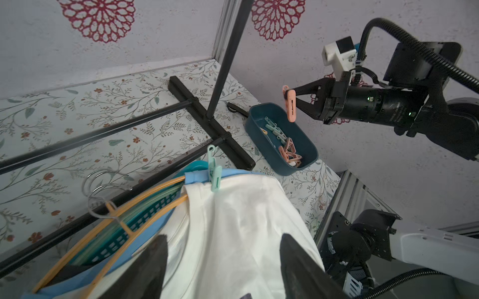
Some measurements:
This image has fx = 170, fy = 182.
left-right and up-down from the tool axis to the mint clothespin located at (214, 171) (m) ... left: 0.020 / down: 0.056
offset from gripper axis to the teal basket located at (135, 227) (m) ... left: 0.126 / down: 0.106
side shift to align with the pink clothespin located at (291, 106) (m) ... right: 0.124
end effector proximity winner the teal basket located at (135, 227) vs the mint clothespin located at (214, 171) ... mint clothespin
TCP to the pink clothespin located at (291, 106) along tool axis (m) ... 0.266
